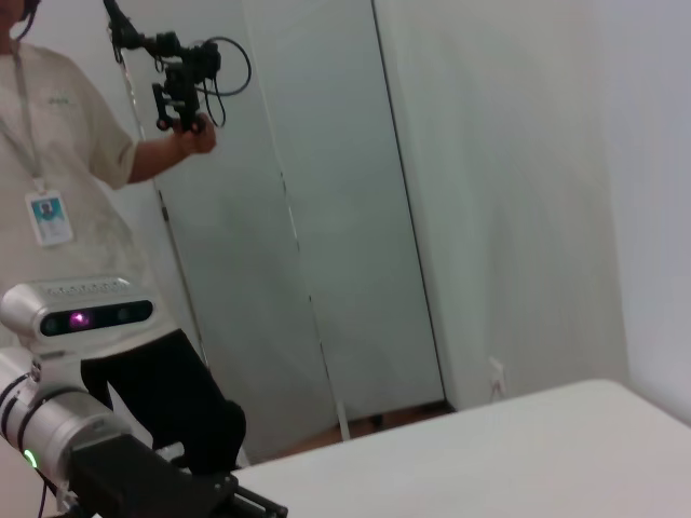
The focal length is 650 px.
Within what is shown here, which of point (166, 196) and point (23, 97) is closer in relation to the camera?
point (23, 97)

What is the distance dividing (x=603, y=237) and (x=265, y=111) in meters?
1.157

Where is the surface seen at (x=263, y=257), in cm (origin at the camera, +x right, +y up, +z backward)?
(-27.3, 1.0, -200.5)

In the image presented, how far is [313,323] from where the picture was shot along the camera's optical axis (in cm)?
206.4

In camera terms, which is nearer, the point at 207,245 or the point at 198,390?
the point at 198,390

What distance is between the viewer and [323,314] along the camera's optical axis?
2074 millimetres

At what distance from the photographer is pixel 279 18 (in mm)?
1785

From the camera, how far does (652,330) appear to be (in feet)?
2.345

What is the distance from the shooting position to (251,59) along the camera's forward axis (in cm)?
182.8

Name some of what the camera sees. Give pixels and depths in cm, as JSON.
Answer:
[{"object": "person", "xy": [76, 163], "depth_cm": 117.6}]

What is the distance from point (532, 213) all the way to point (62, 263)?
83.0 cm

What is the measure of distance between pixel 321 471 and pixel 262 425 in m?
1.505

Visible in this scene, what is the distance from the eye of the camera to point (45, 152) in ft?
3.725

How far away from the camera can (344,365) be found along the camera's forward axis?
213.8cm

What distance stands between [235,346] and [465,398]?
733 millimetres

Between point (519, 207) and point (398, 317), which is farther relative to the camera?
point (398, 317)

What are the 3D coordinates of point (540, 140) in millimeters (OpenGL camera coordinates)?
(312, 200, -1093)

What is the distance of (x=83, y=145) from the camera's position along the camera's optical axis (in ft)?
3.918
